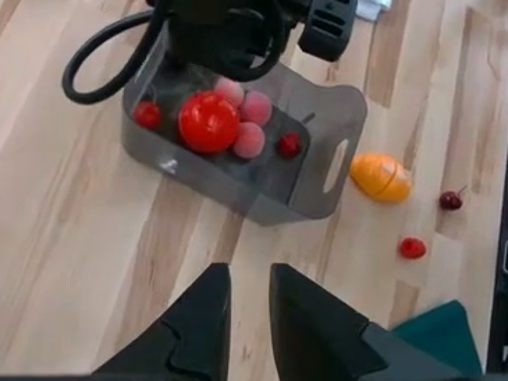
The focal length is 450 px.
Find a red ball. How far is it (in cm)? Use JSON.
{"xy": [208, 114], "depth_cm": 39.8}
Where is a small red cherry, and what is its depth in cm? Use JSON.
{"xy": [288, 148], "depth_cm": 45.2}
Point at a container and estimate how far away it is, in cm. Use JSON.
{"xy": [298, 185], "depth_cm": 45.9}
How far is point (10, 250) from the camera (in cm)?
36.2
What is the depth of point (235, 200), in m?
0.406
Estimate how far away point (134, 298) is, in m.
0.385
